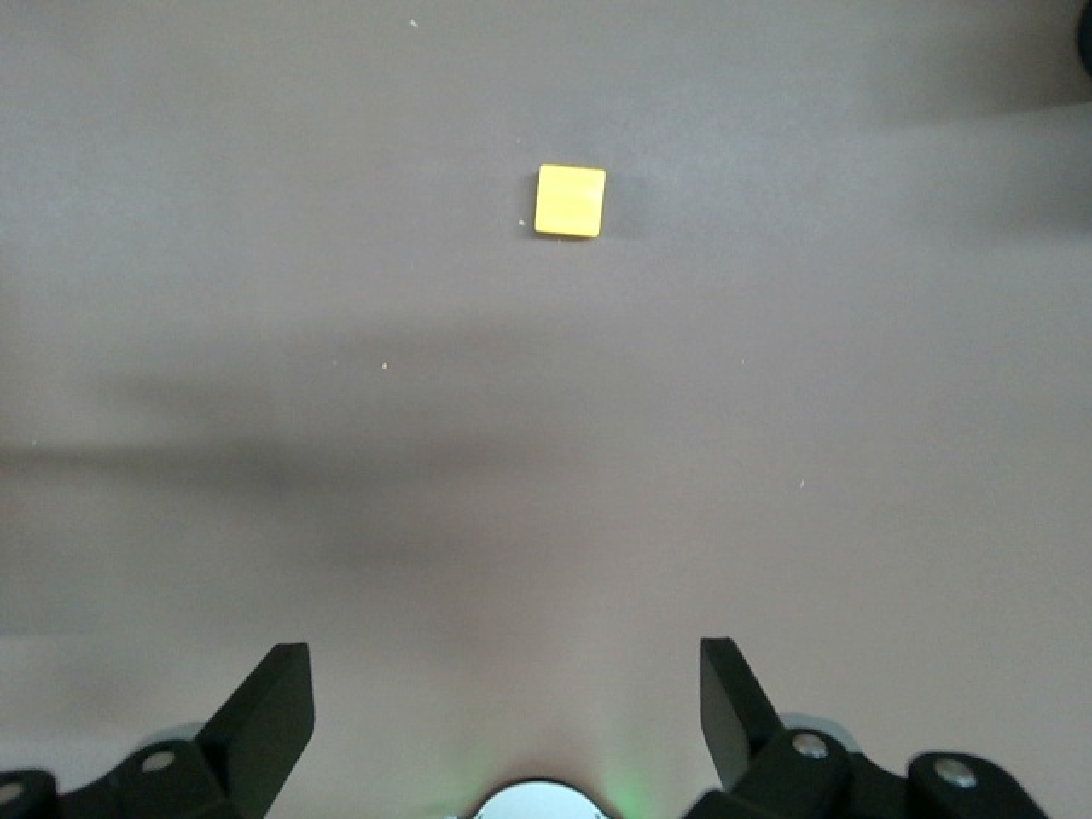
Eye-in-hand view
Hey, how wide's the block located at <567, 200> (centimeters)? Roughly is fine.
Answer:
5 centimeters.
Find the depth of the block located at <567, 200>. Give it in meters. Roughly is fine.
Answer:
0.50 meters.
